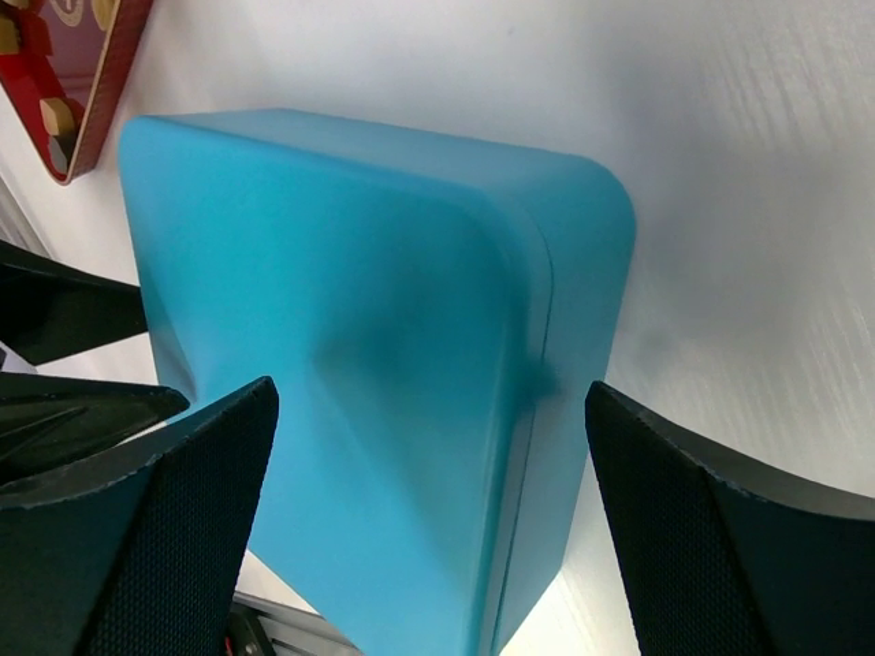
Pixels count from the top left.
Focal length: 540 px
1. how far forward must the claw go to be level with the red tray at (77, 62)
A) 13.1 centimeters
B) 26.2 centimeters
B
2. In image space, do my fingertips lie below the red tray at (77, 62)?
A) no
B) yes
B
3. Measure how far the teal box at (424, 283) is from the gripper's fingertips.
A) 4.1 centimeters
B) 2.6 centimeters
A
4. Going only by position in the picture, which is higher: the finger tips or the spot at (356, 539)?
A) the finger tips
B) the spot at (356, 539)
A
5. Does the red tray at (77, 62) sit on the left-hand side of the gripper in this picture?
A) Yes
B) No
A
